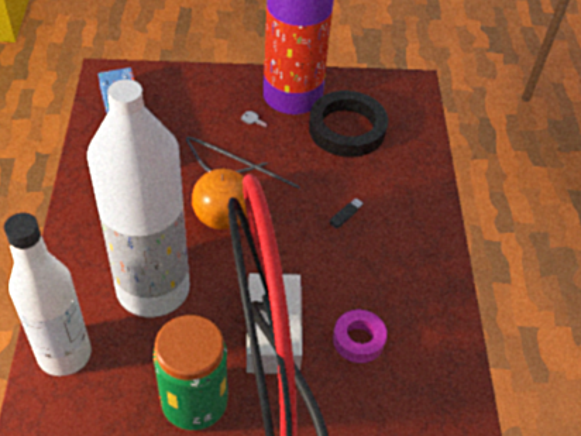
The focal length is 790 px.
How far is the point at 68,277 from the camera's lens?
2.563ft

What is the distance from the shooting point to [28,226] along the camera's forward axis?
2.324 ft

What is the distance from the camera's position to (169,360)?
747 millimetres

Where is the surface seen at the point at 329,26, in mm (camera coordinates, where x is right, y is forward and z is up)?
(52, 1067, 256)

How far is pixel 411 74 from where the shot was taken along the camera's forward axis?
1.223 meters

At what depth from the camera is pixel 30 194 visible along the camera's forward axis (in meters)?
2.125

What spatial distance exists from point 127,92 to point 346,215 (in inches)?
15.73

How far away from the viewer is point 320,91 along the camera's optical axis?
1.151m

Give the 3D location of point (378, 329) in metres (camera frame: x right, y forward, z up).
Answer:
(0.101, 0.909, -0.128)

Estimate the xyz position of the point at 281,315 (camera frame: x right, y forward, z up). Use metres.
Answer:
(-0.006, 0.532, -0.066)

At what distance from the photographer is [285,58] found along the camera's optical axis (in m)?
1.079

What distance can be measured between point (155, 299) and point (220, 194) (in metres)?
0.154

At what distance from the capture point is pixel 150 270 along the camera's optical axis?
852 mm

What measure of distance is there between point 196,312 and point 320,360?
0.516 feet

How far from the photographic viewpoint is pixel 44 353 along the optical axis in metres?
0.832
